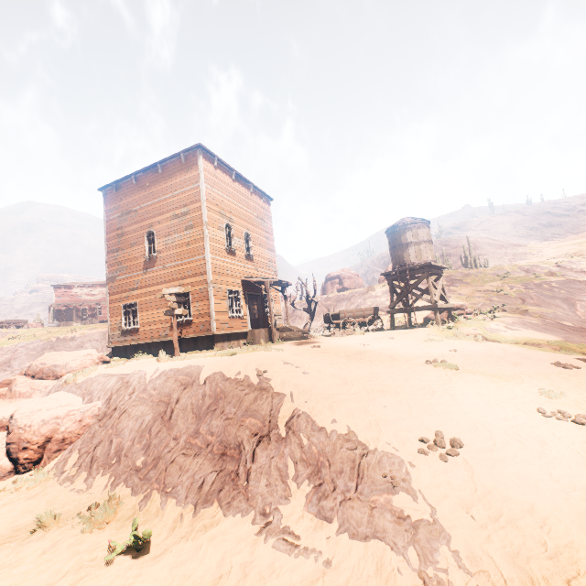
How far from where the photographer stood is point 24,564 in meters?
4.46

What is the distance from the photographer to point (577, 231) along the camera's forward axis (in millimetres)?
63188

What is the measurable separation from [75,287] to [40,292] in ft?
139

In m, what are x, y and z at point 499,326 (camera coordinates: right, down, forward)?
(10.79, 1.75, 15.31)

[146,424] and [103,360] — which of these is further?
[103,360]

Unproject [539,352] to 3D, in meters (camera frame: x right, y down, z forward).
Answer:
(9.39, 2.25, 11.15)

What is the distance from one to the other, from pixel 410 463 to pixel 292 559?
6.89 ft

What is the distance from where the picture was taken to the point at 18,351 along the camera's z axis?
1251 inches

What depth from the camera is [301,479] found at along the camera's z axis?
486 centimetres

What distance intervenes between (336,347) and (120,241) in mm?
14779

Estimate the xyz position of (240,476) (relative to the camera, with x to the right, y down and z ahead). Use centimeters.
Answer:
(-95, 330, 527)

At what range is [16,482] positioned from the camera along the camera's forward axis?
7.37 metres

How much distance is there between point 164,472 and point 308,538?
11.3 feet

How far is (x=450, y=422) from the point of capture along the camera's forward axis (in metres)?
5.62

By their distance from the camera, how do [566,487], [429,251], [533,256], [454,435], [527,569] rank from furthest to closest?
1. [533,256]
2. [429,251]
3. [454,435]
4. [566,487]
5. [527,569]

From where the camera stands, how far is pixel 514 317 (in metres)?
18.2

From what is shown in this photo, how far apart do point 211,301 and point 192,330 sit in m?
1.91

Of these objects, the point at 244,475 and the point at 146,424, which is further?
the point at 146,424

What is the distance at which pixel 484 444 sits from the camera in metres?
4.90

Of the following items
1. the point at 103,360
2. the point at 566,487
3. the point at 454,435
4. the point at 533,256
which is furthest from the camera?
the point at 533,256

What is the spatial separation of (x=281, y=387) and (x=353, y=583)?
3817mm

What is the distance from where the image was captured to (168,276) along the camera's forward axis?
16.3 meters

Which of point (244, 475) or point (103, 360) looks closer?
point (244, 475)
